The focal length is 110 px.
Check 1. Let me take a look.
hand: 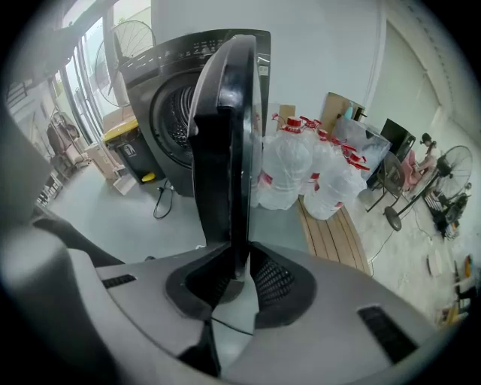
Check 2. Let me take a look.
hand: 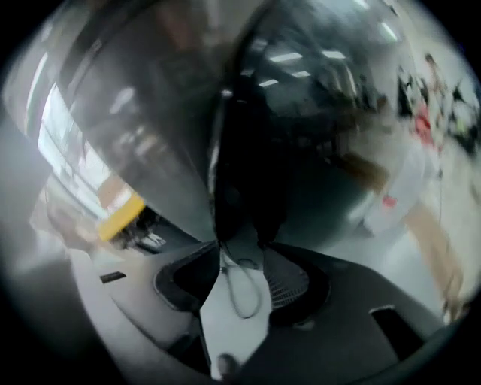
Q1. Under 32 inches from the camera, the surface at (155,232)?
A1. yep

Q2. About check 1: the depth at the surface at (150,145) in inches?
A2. about 19.4 inches

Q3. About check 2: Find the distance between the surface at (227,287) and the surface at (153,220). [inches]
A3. about 19.9 inches

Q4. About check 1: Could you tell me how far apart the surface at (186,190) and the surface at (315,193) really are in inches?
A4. about 36.3 inches

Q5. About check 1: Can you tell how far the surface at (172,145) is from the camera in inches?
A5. about 21.2 inches

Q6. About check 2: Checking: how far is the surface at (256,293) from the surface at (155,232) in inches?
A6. about 21.3 inches

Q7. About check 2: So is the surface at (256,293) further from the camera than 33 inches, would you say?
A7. nope

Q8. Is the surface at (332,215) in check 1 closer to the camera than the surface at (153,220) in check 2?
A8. nope

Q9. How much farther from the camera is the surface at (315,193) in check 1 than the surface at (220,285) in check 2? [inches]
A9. 9.1 inches

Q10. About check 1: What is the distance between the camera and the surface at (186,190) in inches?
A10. about 30.0 inches

